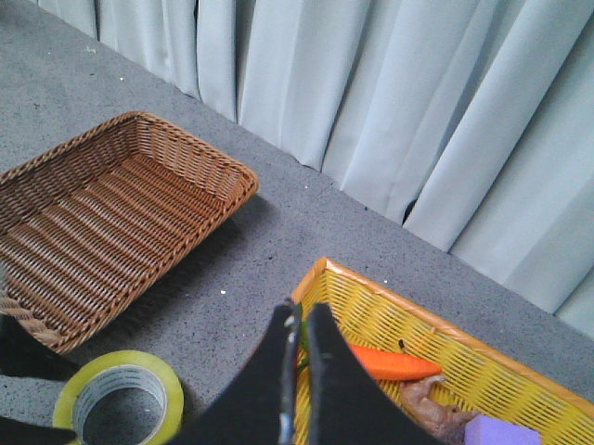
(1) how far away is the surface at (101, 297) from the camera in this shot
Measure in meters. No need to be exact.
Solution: From the lens, the surface at (101, 297) is about 0.52m away.
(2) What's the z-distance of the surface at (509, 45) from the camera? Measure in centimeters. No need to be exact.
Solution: Looking through the camera, the surface at (509, 45) is about 47cm away.
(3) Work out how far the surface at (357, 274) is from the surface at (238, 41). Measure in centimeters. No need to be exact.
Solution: In the real scene, the surface at (357, 274) and the surface at (238, 41) are separated by 41cm, point to point.
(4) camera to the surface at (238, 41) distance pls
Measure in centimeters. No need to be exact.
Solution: The camera sees the surface at (238, 41) at a depth of 71cm.
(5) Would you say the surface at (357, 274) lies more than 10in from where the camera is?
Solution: yes
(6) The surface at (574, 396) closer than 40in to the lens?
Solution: yes
